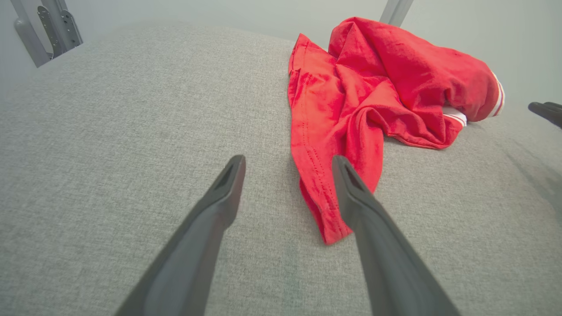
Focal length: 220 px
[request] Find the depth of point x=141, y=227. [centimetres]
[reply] 14.1 cm
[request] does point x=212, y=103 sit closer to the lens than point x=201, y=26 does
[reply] Yes
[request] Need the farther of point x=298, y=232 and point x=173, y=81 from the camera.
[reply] Point x=173, y=81
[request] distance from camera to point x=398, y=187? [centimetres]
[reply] 19.4 cm
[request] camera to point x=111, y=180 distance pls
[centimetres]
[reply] 15.4 cm
